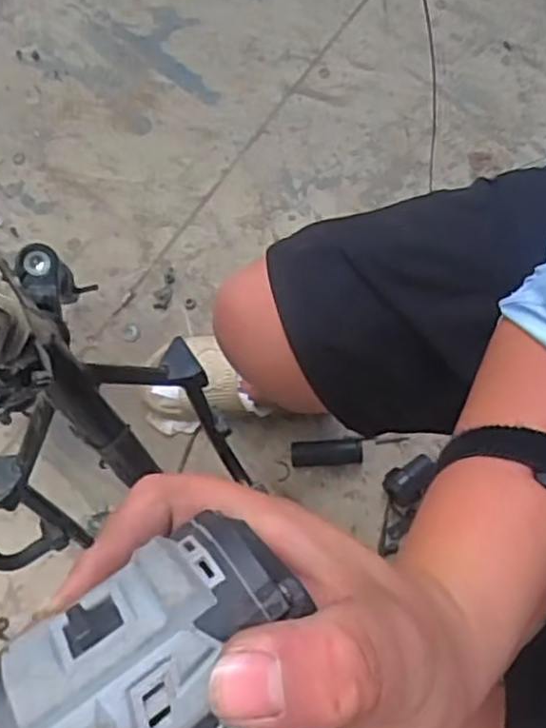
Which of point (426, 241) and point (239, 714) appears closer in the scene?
point (239, 714)

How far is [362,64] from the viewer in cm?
115.6

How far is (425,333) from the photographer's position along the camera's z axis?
468 mm

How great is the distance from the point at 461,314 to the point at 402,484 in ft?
1.684

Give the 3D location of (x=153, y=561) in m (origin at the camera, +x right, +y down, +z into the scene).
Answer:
(-0.030, 0.050, 0.184)

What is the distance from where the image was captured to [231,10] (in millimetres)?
1201

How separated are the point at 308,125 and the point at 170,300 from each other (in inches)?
14.31

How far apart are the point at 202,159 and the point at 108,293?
0.263 m

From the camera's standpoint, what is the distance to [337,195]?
1107 millimetres

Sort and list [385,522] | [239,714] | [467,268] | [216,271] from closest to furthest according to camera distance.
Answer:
[239,714]
[467,268]
[385,522]
[216,271]

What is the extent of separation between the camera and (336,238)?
489 mm

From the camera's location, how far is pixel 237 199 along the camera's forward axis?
3.626 ft

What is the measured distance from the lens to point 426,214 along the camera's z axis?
495 millimetres

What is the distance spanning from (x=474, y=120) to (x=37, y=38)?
0.728m

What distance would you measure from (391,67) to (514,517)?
103.8 centimetres

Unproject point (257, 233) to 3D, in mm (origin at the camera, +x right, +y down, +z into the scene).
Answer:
(-23, -203, 1095)

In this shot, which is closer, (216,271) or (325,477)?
(325,477)

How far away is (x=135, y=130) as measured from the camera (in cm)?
114.4

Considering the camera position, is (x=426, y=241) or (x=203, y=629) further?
(x=426, y=241)

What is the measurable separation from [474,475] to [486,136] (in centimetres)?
94.0

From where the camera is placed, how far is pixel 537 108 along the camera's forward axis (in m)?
1.102

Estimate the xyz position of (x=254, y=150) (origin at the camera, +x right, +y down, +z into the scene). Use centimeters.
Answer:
(-2.9, -34.2, 112.4)

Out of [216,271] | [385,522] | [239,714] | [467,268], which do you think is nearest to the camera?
[239,714]
